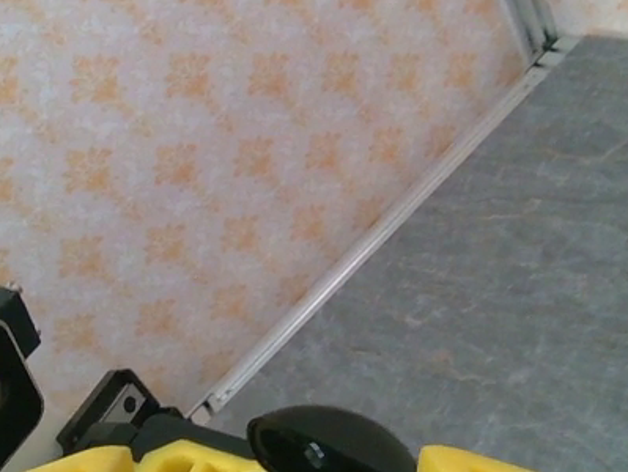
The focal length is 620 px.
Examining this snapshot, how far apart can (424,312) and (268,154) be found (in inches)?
9.93

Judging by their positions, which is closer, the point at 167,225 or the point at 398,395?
the point at 398,395

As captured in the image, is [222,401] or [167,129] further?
[222,401]

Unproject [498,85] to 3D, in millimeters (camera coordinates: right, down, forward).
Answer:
(253, -207, 867)

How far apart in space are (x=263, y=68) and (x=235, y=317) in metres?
0.311

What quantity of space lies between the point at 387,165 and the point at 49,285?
0.444 metres

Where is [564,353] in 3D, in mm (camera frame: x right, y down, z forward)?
(216, 102, 545)

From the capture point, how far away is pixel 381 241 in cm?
75.0

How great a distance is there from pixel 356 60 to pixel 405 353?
34.6cm

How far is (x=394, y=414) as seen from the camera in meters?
0.591

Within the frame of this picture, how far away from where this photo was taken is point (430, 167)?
852mm

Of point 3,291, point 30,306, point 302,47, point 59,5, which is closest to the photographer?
point 3,291

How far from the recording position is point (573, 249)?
23.84 inches

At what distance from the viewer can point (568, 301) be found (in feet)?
1.882

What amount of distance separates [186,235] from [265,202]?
0.104 metres

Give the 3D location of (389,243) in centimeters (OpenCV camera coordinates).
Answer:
(8.9, 0.9, 74.0)

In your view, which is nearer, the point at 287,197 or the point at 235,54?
the point at 235,54

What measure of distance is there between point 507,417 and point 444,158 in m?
0.383

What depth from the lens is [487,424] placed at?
0.540 metres

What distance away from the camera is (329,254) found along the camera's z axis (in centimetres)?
82.6

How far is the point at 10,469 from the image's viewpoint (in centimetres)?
17.1

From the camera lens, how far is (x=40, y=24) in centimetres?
54.4

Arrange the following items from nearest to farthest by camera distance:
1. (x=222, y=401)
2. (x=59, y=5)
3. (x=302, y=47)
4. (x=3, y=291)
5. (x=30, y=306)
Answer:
(x=3, y=291), (x=59, y=5), (x=30, y=306), (x=302, y=47), (x=222, y=401)
